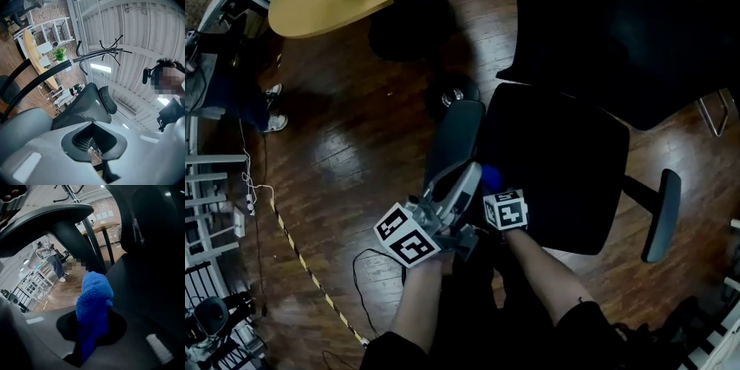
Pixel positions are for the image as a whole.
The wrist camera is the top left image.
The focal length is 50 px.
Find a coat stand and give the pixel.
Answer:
[100,54]

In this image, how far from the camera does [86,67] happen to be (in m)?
3.041

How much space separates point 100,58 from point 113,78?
1.132m

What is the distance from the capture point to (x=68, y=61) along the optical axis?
0.314 m

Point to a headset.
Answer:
(145, 76)

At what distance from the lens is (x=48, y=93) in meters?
2.053

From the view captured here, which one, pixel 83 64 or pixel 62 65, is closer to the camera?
pixel 62 65

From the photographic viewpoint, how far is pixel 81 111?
372 mm

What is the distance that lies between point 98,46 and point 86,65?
4.224ft

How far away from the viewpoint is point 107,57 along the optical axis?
2074mm

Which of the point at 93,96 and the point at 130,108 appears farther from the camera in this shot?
the point at 130,108

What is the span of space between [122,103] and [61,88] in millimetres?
3383

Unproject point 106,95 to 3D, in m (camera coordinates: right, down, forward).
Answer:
(0.148, 0.028, 0.555)

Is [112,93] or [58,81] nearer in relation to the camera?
[58,81]

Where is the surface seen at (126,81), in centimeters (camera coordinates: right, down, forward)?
(139.7, -47.4, 203.7)

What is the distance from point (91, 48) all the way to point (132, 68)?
76.05 inches

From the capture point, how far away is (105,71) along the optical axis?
1954 mm

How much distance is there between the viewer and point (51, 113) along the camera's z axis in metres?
1.340

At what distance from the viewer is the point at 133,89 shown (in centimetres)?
192.6
